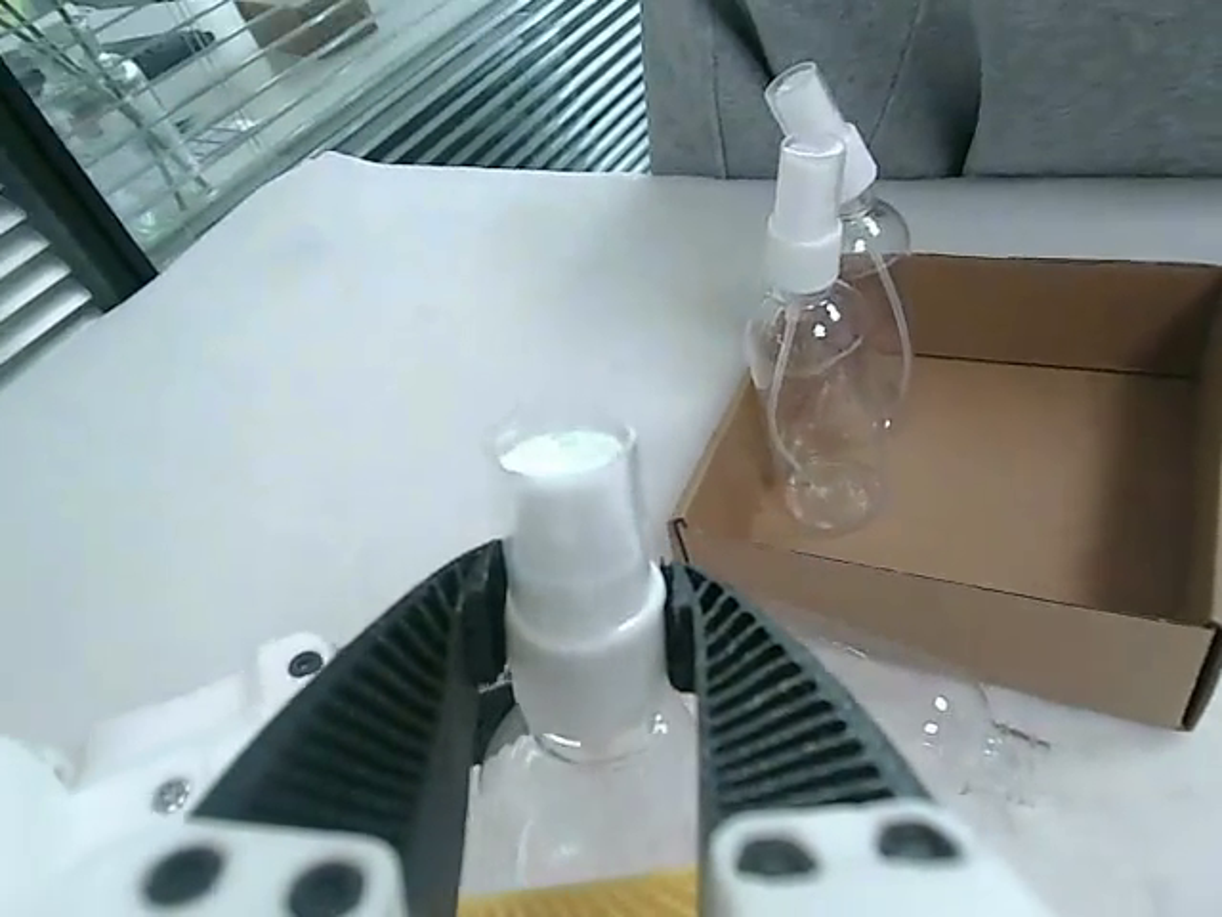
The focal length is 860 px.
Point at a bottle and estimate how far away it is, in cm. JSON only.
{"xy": [812, 352], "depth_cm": 27.4}
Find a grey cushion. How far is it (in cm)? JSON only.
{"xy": [1096, 86], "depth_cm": 35.4}
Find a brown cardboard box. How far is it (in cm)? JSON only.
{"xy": [1041, 545], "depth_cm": 30.0}
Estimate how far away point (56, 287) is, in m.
0.625
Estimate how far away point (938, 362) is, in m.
0.372
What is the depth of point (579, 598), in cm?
11.1
